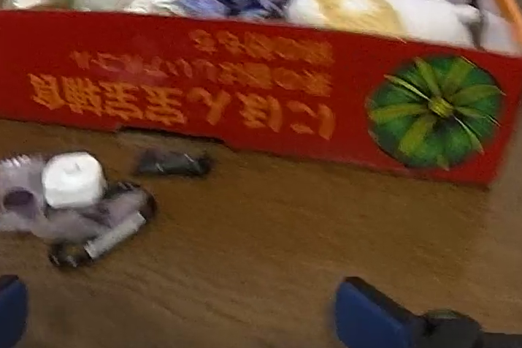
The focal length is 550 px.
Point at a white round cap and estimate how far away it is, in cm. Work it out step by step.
Pixel: (74, 180)
Opposite edges: (43, 183), (103, 177)
Apparent span = √((103 − 43)² + (183 − 177)²) = 60 px
Real span ≈ 2.8 cm
Distance from the camera = focal length × real span / apparent span = 550 × 2.8 / 60 = 25.7 cm
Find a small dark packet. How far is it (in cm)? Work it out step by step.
Pixel: (152, 163)
Opposite edges: (137, 161), (213, 165)
Apparent span = √((213 − 137)² + (165 − 161)²) = 76 px
Real span ≈ 3.6 cm
Distance from the camera = focal length × real span / apparent span = 550 × 3.6 / 76 = 26.1 cm
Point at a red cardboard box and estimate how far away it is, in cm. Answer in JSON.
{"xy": [428, 110], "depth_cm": 21.7}
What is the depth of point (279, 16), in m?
0.32
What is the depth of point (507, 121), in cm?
20.6
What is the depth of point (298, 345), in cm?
17.8
